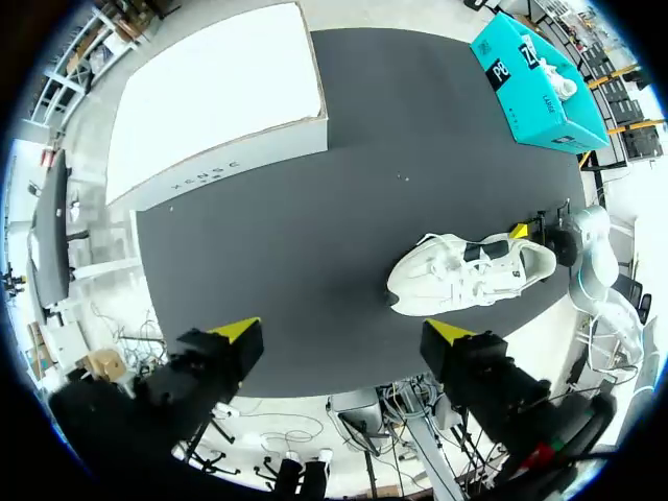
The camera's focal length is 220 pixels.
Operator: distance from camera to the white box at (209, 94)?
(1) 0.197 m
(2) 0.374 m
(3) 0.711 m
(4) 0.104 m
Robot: 1
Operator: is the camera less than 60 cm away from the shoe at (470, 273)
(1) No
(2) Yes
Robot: 2
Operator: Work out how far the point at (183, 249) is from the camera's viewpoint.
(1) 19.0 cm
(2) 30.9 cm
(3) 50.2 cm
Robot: 2
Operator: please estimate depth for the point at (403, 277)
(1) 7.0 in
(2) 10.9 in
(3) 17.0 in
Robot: 2
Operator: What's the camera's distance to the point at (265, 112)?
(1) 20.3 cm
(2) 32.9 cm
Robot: 1
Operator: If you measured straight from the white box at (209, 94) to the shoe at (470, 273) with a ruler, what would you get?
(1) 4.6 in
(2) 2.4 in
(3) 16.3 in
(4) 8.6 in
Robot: 3
